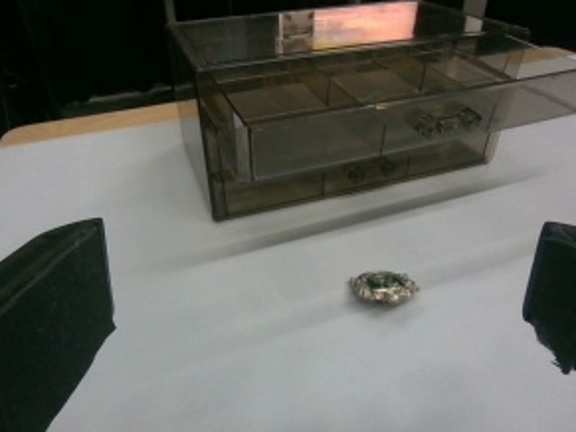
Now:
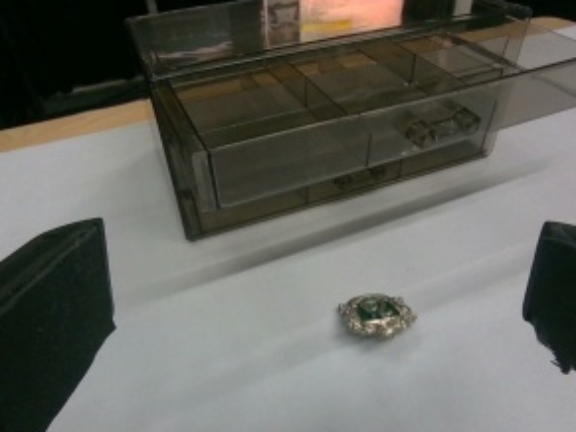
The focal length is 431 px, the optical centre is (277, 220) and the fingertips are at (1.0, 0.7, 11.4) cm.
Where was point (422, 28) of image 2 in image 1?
[434, 41]
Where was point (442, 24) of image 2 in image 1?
[453, 38]
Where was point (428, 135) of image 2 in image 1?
[435, 128]
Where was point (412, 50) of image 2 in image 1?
[423, 62]
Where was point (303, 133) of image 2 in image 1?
[327, 119]
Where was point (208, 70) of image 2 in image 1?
[244, 66]
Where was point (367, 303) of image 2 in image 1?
[376, 277]
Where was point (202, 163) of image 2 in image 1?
[243, 137]
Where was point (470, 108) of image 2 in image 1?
[472, 108]
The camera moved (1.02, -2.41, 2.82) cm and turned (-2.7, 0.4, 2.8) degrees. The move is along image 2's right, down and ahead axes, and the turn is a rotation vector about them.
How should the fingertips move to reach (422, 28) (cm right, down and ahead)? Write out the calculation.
In image 1: (434, 41)
Lens distortion: small
Corrected for the turn = (434, 41) rotated by (2.7, -0.4, -2.8) degrees = (424, 10)
Parallax in y = 10 - 28 = -18 px
Pixels from centre = 10 - 220 = -210 px
Depth = (focal length * move down - pixels from centre * move ahead) / parallax = (431 * (-2.41) - (-210) * 2.82) / (-18) = (-1038.71 - (-592.2)) / (-18) = -446.51 / (-18) = 24.8 cm
Right of the camera: about 8.5 cm
Down from the camera: about -11.2 cm
Offset = (right, down, depth) - fingertips = (8.5, -11.2, 24.8) - (1.0, 0.7, 11.4) = (7.5, -11.9, 13.4) cm
Is that point where the fingertips would close? no
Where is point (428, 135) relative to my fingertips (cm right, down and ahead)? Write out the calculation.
In image 1: (435, 128)
Lens distortion: small
Corrected for the turn = (435, 128) rotated by (2.7, -0.4, -2.8) degrees = (428, 99)
Parallax in y = 99 - 135 = -36 px
Pixels from centre = 99 - 220 = -121 px
Depth = (focal length * move down - pixels from centre * move ahead) / parallax = (431 * (-2.41) - (-121) * 2.82) / (-36) = (-1038.71 - (-341.22)) / (-36) = -697.49 / (-36) = 19.4 cm
Right of the camera = (x - centre x) * depth / focal length = (428 - 277) * 19.4 / 431 = 6.8 cm
Down from the camera = (y - centre y) * depth / focal length = (135 - 220) * 19.4 / 431 = -3.8 cm
Offset = (right, down, depth) - fingertips = (6.8, -3.8, 19.4) - (1.0, 0.7, 11.4) = (5.8, -4.5, 8.0) cm
Is that point where the fingertips would close? no
